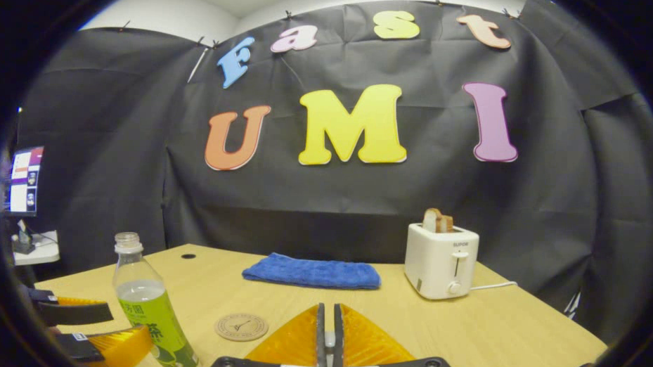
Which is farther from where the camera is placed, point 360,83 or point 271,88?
point 271,88

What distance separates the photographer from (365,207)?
26.61 inches

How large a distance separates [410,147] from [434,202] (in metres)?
0.20

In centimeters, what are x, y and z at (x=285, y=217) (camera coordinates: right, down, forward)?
(-14.2, 13.0, 74.3)

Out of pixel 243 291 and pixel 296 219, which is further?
pixel 296 219

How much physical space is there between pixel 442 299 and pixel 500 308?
0.481ft

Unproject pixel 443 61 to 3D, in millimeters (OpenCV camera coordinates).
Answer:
(415, -527, 620)

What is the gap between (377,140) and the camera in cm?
69.0

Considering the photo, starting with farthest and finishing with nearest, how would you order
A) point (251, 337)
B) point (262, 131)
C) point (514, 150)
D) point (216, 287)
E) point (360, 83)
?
point (262, 131) > point (360, 83) > point (514, 150) > point (216, 287) > point (251, 337)

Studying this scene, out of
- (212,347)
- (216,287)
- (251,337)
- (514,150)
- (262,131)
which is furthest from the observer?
(262,131)

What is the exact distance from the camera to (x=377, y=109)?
27.53 inches

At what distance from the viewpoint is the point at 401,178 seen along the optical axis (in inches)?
25.72

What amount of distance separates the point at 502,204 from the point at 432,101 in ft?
1.43

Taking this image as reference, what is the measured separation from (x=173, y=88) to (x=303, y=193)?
1.10 m

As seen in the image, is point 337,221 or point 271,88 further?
point 271,88

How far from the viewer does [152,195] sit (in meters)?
0.85

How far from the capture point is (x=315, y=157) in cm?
75.4

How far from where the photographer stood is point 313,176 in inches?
29.21

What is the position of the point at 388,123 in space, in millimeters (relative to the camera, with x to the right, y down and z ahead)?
(197, -225, 683)

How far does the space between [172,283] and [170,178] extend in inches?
27.24

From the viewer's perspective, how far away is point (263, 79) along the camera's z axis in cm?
87.2

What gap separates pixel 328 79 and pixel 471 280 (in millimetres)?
855

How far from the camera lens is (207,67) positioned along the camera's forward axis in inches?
40.06
